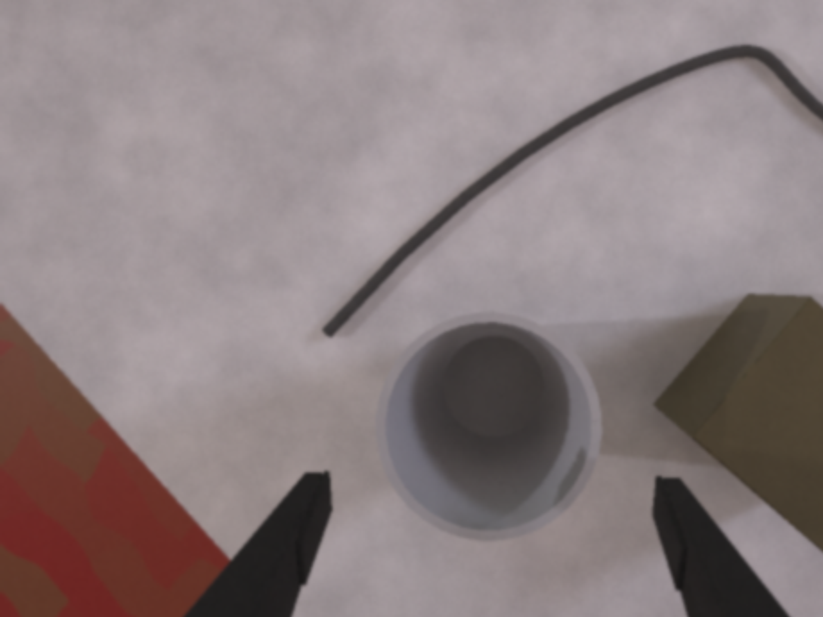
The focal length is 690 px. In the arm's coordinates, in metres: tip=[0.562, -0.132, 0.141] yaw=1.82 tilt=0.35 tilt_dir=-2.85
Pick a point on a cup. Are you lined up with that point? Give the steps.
Cup: pixel (489, 426)
Spot straight below the gripper: (497, 416)
Error right in the image: about -0.004 m
Error up in the image: about -0.004 m
Image right, in the arm's axes = (cos(yaw), sin(yaw)) = (cos(1.82), sin(1.82)) = (-0.247, 0.969)
Image up, in the arm's axes = (-sin(yaw), cos(yaw)) = (-0.969, -0.247)
Move = error right * image right + error up * image up = -0.004 * (-0.247, 0.969) + (-0.004) * (-0.969, -0.247) = (0.005, -0.003) m
Goal = tip + move = (0.562, -0.132) + (0.005, -0.003) = (0.567, -0.135) m
Length of the move = sqrt(0.005^2 + (-0.003)^2) = 0.006 m
Lined up (within 0.02 m)? 0.006 < 0.02, so yes
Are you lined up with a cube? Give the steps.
Cube: pixel (804, 415)
Spot straight below the gripper: (497, 416)
Error right in the image: about 0.101 m
Error up in the image: about 0.012 m
Image right, in the arm's axes = (cos(yaw), sin(yaw)) = (cos(1.82), sin(1.82)) = (-0.247, 0.969)
Image up, in the arm's axes = (-sin(yaw), cos(yaw)) = (-0.969, -0.247)
Move = error right * image right + error up * image up = 0.101 * (-0.247, 0.969) + 0.012 * (-0.969, -0.247) = (-0.037, 0.095) m
Goal = tip + move = (0.562, -0.132) + (-0.037, 0.095) = (0.525, -0.037) m
Length of the move = sqrt((-0.037)^2 + 0.095^2) = 0.102 m
Lined up (within 0.02 m)? 0.102 >= 0.02, so no
